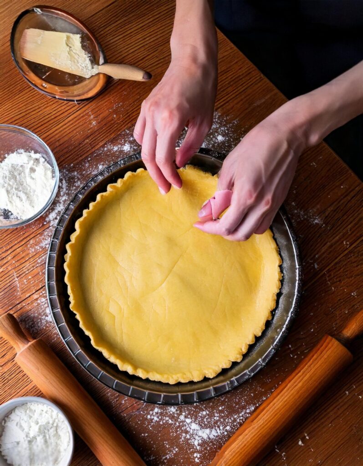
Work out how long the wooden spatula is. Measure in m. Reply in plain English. 0.158 meters end to end.
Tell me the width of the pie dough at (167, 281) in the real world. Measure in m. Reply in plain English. It measures about 0.230 meters.
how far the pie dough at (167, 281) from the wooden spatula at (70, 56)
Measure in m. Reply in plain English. About 0.295 meters apart.
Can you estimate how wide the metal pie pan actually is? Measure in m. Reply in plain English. Close to 0.281 meters.
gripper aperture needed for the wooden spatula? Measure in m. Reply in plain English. Probably around 0.046 meters.
